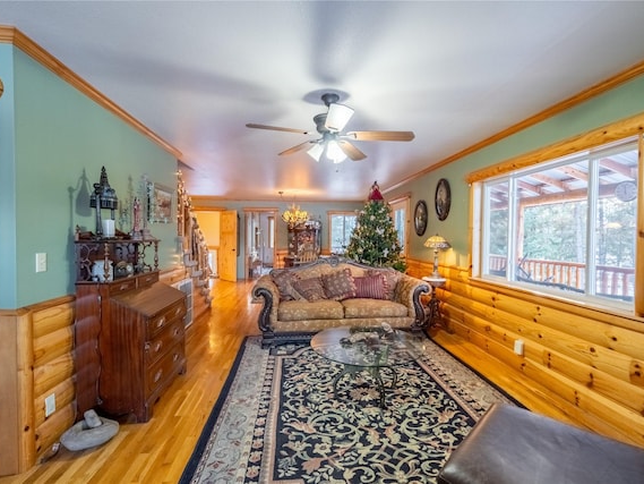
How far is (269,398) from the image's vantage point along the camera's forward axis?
105 inches

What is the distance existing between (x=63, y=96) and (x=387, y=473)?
322cm

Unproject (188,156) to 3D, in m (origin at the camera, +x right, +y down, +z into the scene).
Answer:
(-1.89, -1.20, 4.49)

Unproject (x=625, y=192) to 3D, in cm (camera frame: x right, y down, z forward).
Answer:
(225, -37, 229)

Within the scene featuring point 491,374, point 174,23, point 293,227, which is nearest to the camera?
point 174,23

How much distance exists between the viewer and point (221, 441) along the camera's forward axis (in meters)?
2.11

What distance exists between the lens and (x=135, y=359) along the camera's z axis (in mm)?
2310

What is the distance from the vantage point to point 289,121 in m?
3.09

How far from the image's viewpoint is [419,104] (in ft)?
8.79

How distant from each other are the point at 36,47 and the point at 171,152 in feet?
7.17

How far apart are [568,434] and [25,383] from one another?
2.88 m

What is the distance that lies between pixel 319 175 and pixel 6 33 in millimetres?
4327

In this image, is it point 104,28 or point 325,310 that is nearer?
point 104,28

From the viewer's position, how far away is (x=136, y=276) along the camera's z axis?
269 centimetres

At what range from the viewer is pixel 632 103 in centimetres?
212

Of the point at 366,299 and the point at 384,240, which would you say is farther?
the point at 384,240

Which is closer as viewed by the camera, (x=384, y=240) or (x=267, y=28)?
(x=267, y=28)

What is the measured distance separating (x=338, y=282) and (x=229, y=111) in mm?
2662

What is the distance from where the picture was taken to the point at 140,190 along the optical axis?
338cm

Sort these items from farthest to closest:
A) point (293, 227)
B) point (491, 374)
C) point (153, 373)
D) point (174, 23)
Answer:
point (293, 227), point (491, 374), point (153, 373), point (174, 23)

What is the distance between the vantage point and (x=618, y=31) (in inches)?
67.1

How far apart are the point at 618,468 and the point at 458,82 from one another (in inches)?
91.1

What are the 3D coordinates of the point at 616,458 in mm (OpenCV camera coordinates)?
(1196, 878, 1259)
